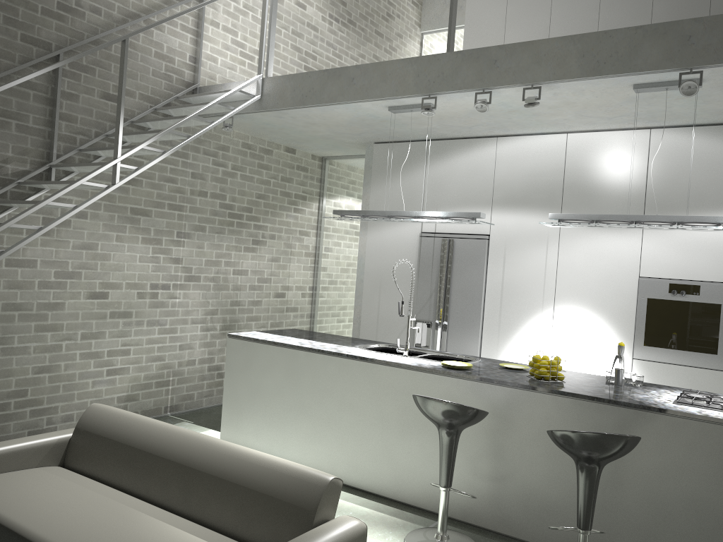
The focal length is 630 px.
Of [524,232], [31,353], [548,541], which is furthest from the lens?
[524,232]

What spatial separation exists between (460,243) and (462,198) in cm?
46

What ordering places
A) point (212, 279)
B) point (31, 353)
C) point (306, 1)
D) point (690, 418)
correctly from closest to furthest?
point (690, 418)
point (31, 353)
point (212, 279)
point (306, 1)

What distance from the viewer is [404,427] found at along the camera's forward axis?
4.38 metres

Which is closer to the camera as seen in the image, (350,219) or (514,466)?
(514,466)

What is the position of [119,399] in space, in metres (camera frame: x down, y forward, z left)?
(1.19, 5.79, 2.24)

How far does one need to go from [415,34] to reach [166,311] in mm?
6147

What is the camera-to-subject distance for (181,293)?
249 inches

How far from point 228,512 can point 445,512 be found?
4.66ft

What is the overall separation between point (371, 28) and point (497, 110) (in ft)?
14.1

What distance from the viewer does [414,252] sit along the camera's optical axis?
21.5 feet

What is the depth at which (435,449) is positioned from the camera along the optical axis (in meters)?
4.24

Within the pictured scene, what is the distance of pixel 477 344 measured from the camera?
19.9 ft

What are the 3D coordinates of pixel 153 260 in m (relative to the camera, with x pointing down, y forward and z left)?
(-0.10, 6.00, 1.99)

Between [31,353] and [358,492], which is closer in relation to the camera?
[358,492]

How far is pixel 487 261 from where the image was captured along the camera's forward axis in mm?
6107

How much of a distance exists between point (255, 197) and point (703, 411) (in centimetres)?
504

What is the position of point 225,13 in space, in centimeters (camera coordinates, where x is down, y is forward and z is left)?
(-270, 655, 142)

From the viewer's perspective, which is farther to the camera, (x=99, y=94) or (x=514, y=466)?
(x=99, y=94)

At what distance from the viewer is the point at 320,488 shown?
2727 millimetres

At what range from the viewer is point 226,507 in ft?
9.52

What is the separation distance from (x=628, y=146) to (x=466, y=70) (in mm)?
1760

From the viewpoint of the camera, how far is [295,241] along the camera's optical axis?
773 centimetres
